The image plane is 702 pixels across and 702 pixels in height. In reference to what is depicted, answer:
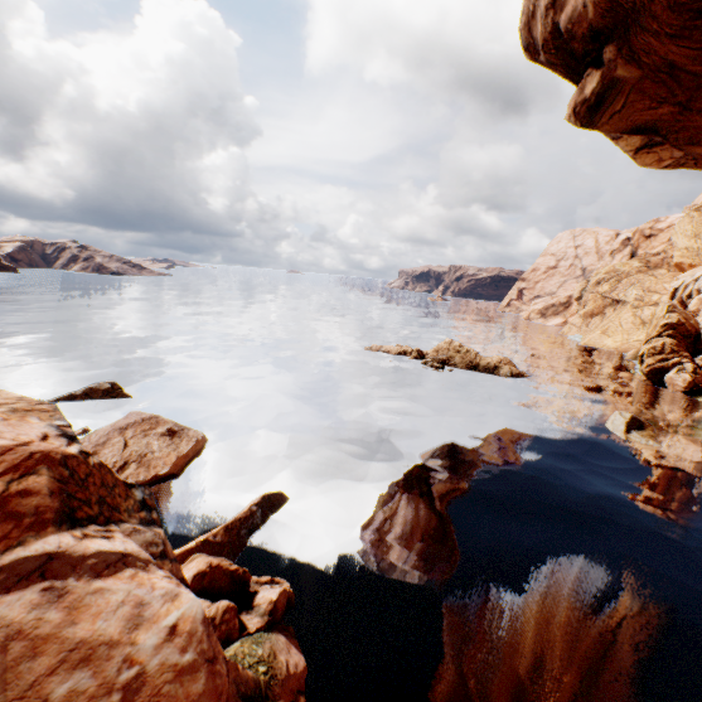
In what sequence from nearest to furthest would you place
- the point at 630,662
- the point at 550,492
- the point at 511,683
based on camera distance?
the point at 511,683 < the point at 630,662 < the point at 550,492

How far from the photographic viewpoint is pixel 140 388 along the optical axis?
2722 cm

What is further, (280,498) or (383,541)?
(280,498)

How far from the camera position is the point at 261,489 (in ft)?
54.0

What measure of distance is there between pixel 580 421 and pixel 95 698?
2952cm

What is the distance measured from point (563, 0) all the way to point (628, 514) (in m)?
23.8

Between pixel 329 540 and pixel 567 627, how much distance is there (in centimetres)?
718

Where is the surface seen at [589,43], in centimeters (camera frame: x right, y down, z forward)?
(1131, -1461, 1795)

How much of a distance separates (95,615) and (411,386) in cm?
2934

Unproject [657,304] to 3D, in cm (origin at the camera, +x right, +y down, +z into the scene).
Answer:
(4928, -757, 6241)

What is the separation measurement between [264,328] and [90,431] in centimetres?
3516

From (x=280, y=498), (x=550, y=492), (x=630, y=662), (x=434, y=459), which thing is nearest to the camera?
(x=630, y=662)

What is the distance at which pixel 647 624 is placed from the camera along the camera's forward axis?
11.2m

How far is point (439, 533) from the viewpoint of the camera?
14.5 meters

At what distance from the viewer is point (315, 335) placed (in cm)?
5227

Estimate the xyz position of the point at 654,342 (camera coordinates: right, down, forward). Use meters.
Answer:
(30.83, -0.95, 39.56)

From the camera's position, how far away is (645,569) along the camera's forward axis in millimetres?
13308

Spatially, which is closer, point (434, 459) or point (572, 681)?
point (572, 681)

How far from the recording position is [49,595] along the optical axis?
169 inches

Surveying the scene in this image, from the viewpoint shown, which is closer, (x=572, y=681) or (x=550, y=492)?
(x=572, y=681)

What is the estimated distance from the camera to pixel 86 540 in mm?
4869

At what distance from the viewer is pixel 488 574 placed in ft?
41.5

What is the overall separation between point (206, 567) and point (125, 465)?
706cm
